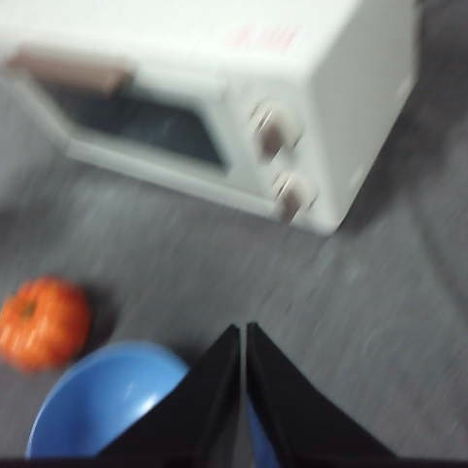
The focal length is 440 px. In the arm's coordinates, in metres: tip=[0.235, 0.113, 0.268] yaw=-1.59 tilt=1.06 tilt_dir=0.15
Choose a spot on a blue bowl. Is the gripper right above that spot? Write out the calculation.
Blue bowl: pixel (106, 398)
Where the gripper would land: below the image
Offset right in the image ~ -0.181 m
Offset up in the image ~ 0.066 m
Image right, in the arm's axes = (cos(yaw), sin(yaw)) = (cos(-1.59), sin(-1.59)) = (-0.019, -1.000)
Image up, in the arm's axes = (-sin(yaw), cos(yaw)) = (1.000, -0.019)
Move = offset right * image right + offset up * image up = -0.181 * (-0.019, -1.000) + 0.066 * (1.000, -0.019) = (0.069, 0.180) m
Target = tip + move = (0.235, 0.113) + (0.069, 0.180) = (0.304, 0.293) m
Distance to move = sqrt(0.069**2 + 0.180**2) = 0.193 m
Lined up (within 0.02 m)? 0.193 >= 0.02, so no
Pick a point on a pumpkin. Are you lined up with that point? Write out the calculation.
Pumpkin: pixel (42, 324)
Where the gripper would land: below the image
Offset right in the image ~ -0.234 m
Offset up in the image ~ 0.122 m
Image right, in the arm's axes = (cos(yaw), sin(yaw)) = (cos(-1.59), sin(-1.59)) = (-0.019, -1.000)
Image up, in the arm's axes = (-sin(yaw), cos(yaw)) = (1.000, -0.019)
Move = offset right * image right + offset up * image up = -0.234 * (-0.019, -1.000) + 0.122 * (1.000, -0.019) = (0.126, 0.232) m
Target = tip + move = (0.235, 0.113) + (0.126, 0.232) = (0.361, 0.345) m
Distance to move = sqrt(0.126**2 + 0.232**2) = 0.264 m
Lined up (within 0.02 m)? 0.264 >= 0.02, so no
